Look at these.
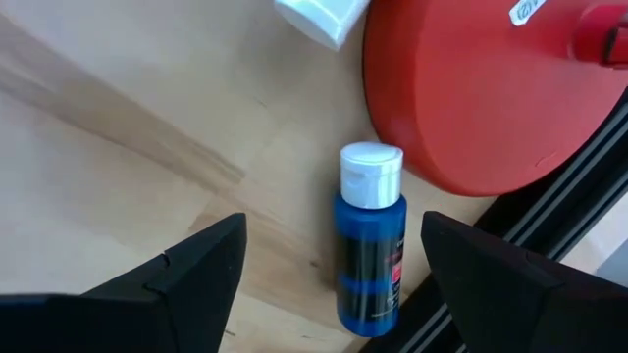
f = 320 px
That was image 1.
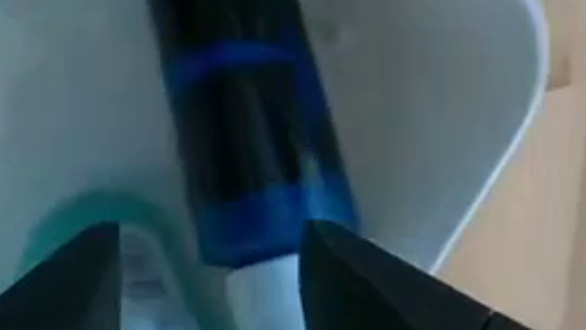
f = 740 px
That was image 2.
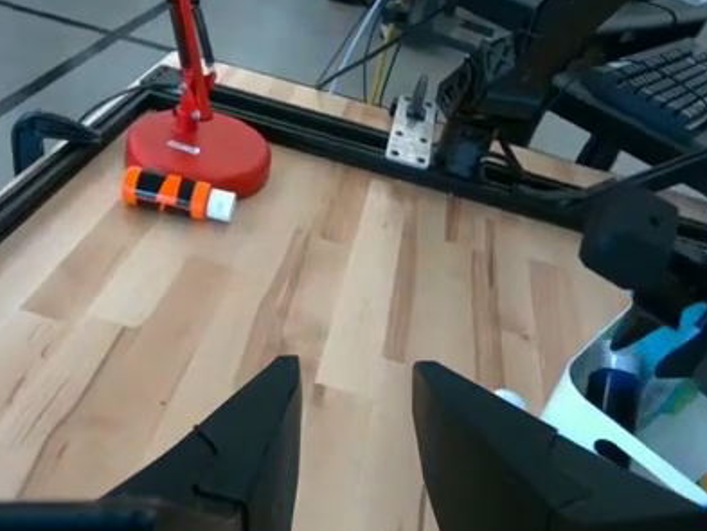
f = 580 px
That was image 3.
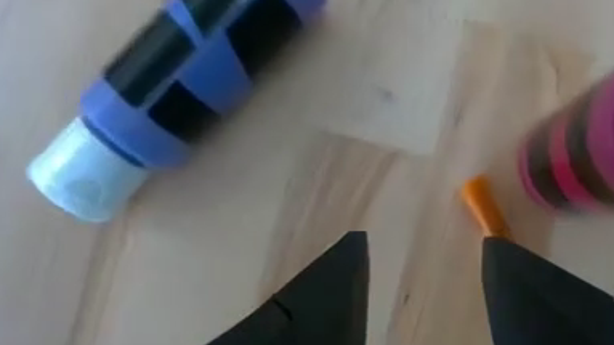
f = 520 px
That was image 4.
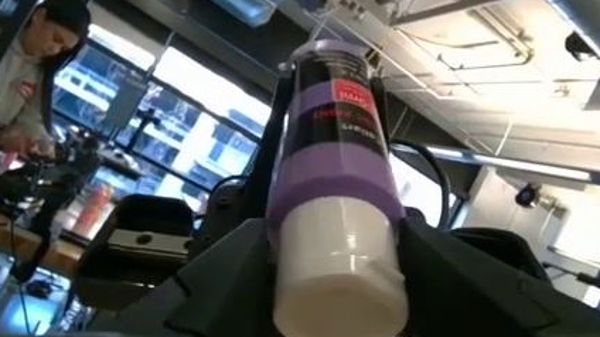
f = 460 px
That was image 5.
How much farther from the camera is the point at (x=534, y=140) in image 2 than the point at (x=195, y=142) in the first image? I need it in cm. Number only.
13.1
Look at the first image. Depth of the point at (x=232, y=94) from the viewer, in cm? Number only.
12.7
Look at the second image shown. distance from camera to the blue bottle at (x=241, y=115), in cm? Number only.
15.0
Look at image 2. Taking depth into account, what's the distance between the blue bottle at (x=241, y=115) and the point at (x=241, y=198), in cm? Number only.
1.6
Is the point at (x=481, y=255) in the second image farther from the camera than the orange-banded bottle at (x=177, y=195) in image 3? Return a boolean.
false
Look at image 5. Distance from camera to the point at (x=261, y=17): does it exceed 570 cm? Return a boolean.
false
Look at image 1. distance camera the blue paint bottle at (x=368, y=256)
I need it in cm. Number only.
14.6
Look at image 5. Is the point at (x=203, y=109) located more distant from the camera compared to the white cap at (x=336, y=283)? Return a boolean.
true
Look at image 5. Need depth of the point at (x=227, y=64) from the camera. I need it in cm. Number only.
430.0
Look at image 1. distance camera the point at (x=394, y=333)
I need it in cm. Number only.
21.2
